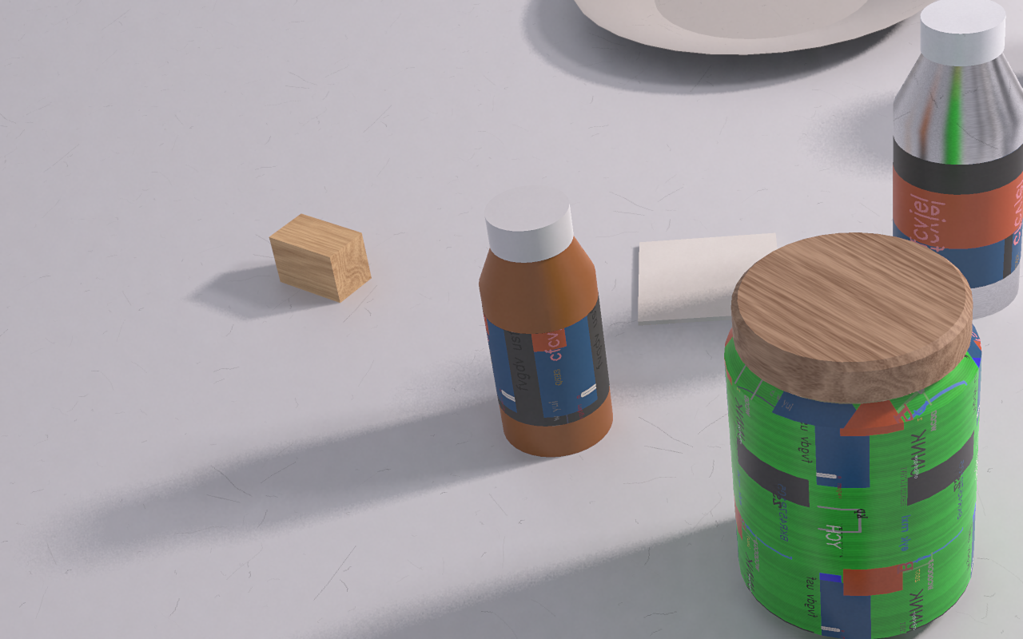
I'd like to know which is nearer the camera: the tile near (694, 276) or the jar near (854, 433). Answer in a sentence.
=> The jar is closer.
I'd like to know which is nearer the camera: the bottle near (962, 150) or the spot at (603, 274). Answer in a sentence.
=> The bottle near (962, 150) is closer.
I'd like to know which is nearer the camera: the spot at (989, 65) or the spot at (923, 332). Answer in a sentence.
=> The spot at (923, 332) is closer.
I'd like to know which is nearer the camera: the spot at (24, 267) or the spot at (997, 290). Answer in a sentence.
=> The spot at (997, 290) is closer.
I'd like to know which is nearer the camera: the spot at (577, 335) or the spot at (49, 339). Answer in a sentence.
=> The spot at (577, 335) is closer.
